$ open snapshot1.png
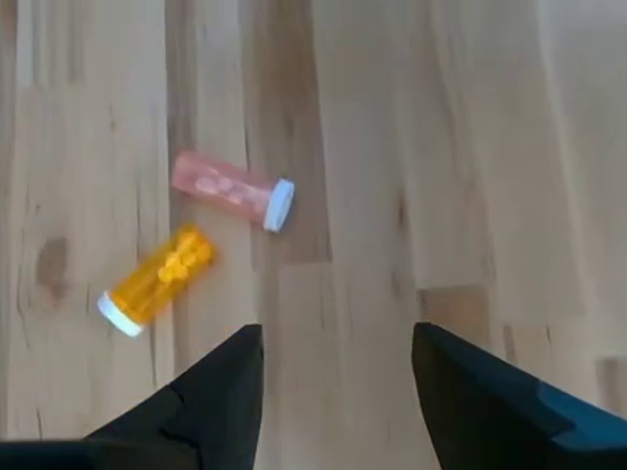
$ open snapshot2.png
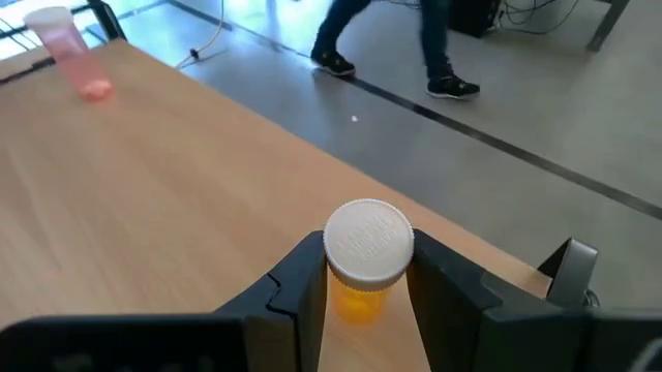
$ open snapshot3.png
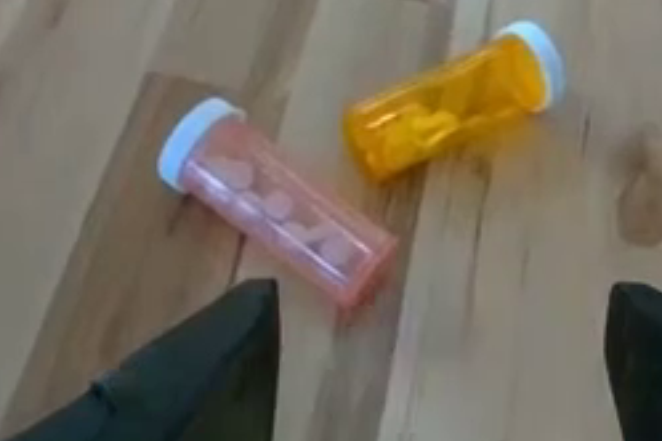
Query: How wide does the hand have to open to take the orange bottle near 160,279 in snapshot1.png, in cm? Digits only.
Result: 2.5
